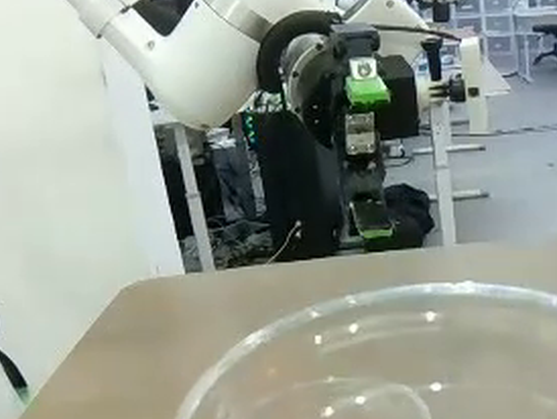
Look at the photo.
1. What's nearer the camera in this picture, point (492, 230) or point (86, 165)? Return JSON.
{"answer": "point (86, 165)"}
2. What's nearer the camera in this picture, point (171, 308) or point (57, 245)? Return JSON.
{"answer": "point (171, 308)"}
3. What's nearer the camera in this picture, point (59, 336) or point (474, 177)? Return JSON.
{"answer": "point (59, 336)"}
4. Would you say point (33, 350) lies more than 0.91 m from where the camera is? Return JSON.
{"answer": true}
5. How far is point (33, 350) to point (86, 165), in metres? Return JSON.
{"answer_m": 0.6}
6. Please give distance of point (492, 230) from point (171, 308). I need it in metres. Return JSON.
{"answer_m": 2.7}
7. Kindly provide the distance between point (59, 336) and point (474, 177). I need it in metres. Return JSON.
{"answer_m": 2.7}
